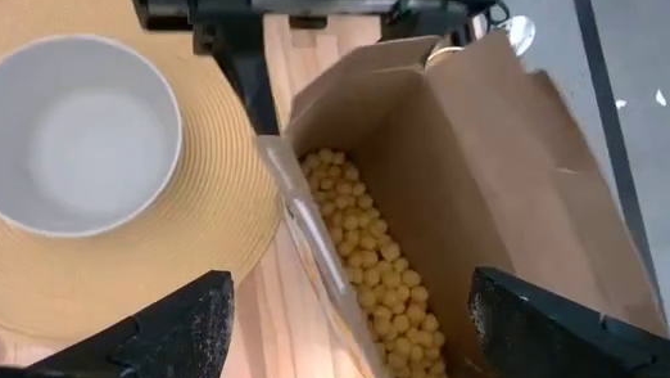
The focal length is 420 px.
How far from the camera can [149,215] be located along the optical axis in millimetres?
389

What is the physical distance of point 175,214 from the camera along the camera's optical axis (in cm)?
39.3

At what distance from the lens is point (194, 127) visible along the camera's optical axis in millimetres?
413

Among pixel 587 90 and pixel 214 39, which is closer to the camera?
pixel 214 39

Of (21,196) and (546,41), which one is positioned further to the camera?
(546,41)

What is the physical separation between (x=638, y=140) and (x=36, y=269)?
1882 millimetres

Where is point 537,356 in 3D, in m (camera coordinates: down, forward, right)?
(0.033, 0.081, 0.039)

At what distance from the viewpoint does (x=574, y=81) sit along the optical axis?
1.588m

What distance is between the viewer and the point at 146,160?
0.389 m

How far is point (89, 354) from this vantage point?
0.192 feet

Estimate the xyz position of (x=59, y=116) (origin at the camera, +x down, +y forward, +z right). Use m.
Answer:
(-0.068, 0.380, -0.259)

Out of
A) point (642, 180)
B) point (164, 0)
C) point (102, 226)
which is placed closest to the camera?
point (164, 0)

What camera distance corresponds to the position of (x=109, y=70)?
371 mm

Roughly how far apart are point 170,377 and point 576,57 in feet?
6.155

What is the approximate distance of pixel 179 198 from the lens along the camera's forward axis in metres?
0.397

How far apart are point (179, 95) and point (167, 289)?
0.630 ft

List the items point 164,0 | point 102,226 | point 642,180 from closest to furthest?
1. point 164,0
2. point 102,226
3. point 642,180

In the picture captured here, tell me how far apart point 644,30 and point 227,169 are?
1.923m

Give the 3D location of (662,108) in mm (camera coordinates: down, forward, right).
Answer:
(-303, 1641, 1246)

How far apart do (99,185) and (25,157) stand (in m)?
0.067

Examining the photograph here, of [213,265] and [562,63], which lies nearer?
[213,265]

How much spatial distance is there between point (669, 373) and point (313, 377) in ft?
1.245

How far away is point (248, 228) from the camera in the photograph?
405 millimetres
